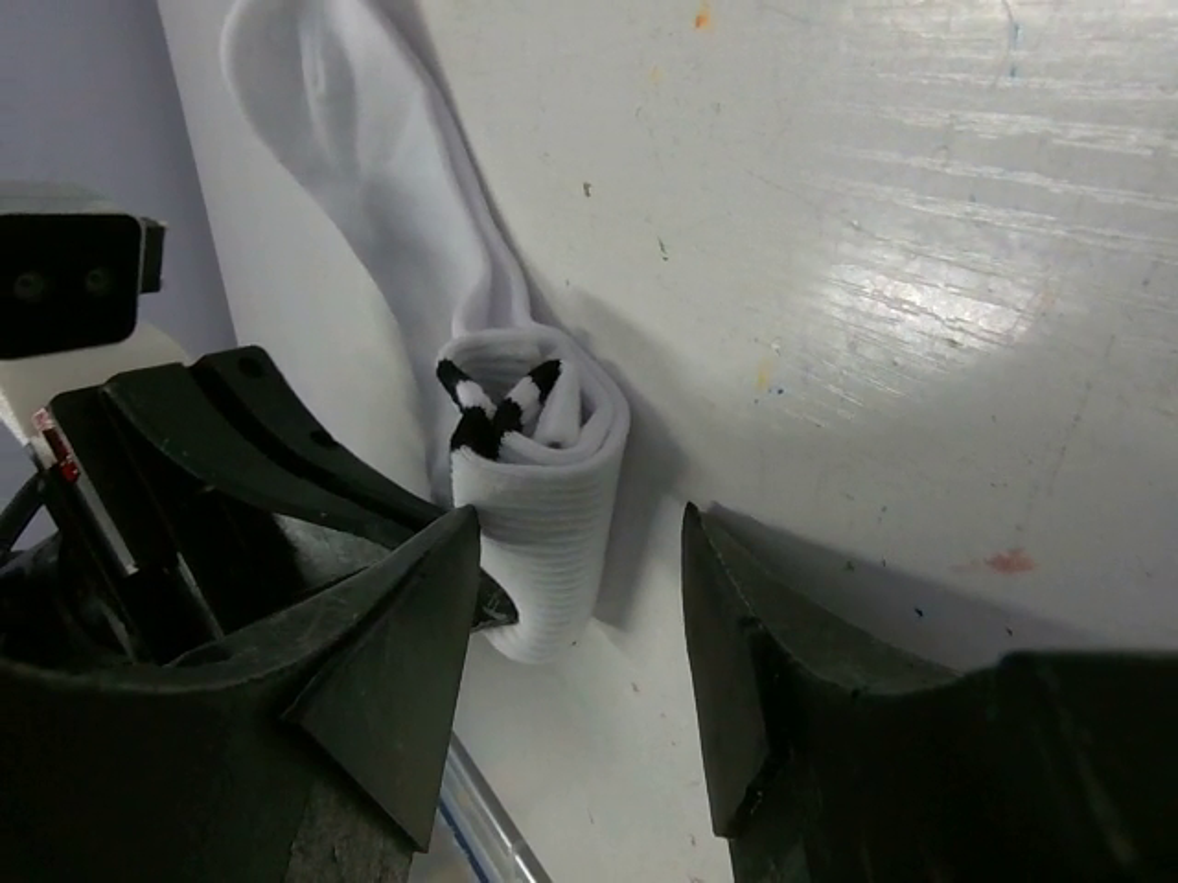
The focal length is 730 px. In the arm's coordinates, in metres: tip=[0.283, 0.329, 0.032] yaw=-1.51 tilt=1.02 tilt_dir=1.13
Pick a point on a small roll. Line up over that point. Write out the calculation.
Small roll: pixel (543, 497)
Spot straight below the gripper: (589, 522)
Error right in the picture ≈ -0.005 m
Error up in the picture ≈ 0.006 m
Picture right, in the arm's axes = (cos(yaw), sin(yaw)) = (cos(-1.51), sin(-1.51)) = (0.061, -0.998)
Picture up, in the arm's axes = (-sin(yaw), cos(yaw)) = (0.998, 0.061)
Move = error right × picture right + error up × picture up = -0.005 × (0.061, -0.998) + 0.006 × (0.998, 0.061) = (0.006, 0.005) m
New position = tip + move = (0.283, 0.329) + (0.006, 0.005) = (0.289, 0.334) m
Length of the move = √(0.006² + 0.005²) = 0.008 m
Lined up before the move (within 0.02 m)? 0.008 < 0.02, so yes
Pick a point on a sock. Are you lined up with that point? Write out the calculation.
Sock: pixel (378, 148)
Spot straight below the gripper: (589, 522)
Error right in the picture ≈ -0.110 m
Error up in the picture ≈ 0.067 m
Picture right, in the arm's axes = (cos(yaw), sin(yaw)) = (cos(-1.51), sin(-1.51)) = (0.061, -0.998)
Picture up, in the arm's axes = (-sin(yaw), cos(yaw)) = (0.998, 0.061)
Move = error right × picture right + error up × picture up = -0.110 × (0.061, -0.998) + 0.067 × (0.998, 0.061) = (0.060, 0.114) m
New position = tip + move = (0.283, 0.329) + (0.060, 0.114) = (0.343, 0.443) m
Length of the move = √(0.060² + 0.114²) = 0.129 m
Lined up (within 0.02 m)? 0.129 ≥ 0.02, so no
